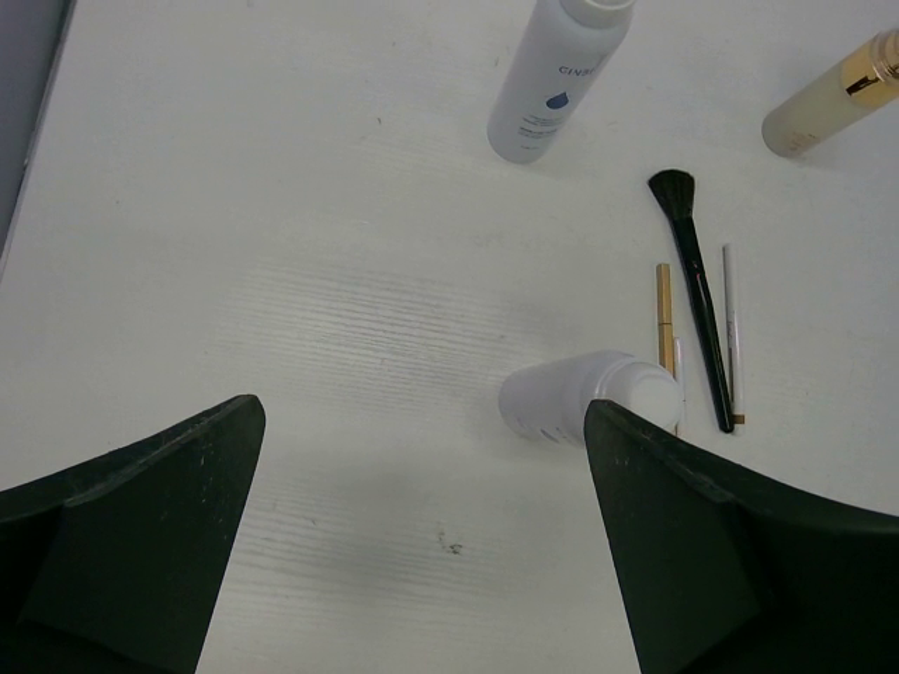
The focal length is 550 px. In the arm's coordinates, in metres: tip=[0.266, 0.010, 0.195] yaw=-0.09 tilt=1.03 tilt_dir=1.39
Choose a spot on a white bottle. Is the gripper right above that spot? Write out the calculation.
White bottle: pixel (572, 35)
Spot straight below the gripper: (392, 419)
Gap right in the picture ≈ 0.068 m
Gap up in the picture ≈ 0.162 m
Picture right, in the arm's axes = (cos(yaw), sin(yaw)) = (cos(-0.09), sin(-0.09)) = (0.996, -0.090)
Picture up, in the arm's axes = (-sin(yaw), cos(yaw)) = (0.090, 0.996)
Move = gap right × picture right + gap up × picture up = 0.068 × (0.996, -0.090) + 0.162 × (0.090, 0.996) = (0.082, 0.155) m
New position = tip + move = (0.266, 0.010) + (0.082, 0.155) = (0.348, 0.165) m
Distance to move = √(0.082² + 0.155²) = 0.175 m
Lined up (within 0.02 m)? 0.175 ≥ 0.02, so no
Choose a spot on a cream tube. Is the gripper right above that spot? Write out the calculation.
Cream tube: pixel (860, 84)
Spot straight below the gripper: (392, 419)
Gap right in the picture ≈ 0.257 m
Gap up in the picture ≈ 0.188 m
Picture right, in the arm's axes = (cos(yaw), sin(yaw)) = (cos(-0.09), sin(-0.09)) = (0.996, -0.090)
Picture up, in the arm's axes = (-sin(yaw), cos(yaw)) = (0.090, 0.996)
Move = gap right × picture right + gap up × picture up = 0.257 × (0.996, -0.090) + 0.188 × (0.090, 0.996) = (0.273, 0.164) m
New position = tip + move = (0.266, 0.010) + (0.273, 0.164) = (0.539, 0.174) m
Distance to move = √(0.273² + 0.164²) = 0.318 m
Lined up (within 0.02 m)? 0.318 ≥ 0.02, so no
